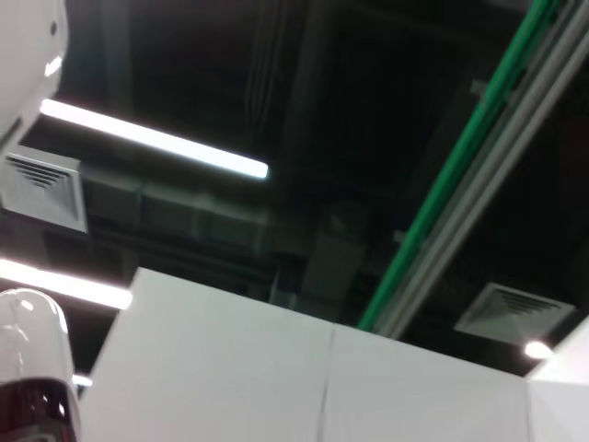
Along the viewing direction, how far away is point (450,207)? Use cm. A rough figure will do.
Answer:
Looks like 254 centimeters.
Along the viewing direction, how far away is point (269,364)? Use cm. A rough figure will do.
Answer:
It's about 100 centimeters away.
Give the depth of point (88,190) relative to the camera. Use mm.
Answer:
I'd say 3046 millimeters.
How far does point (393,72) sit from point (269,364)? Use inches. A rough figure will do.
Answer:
Looks like 72 inches.
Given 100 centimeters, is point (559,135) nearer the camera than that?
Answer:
No.
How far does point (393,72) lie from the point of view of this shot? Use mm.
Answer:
2504 millimeters from the camera.
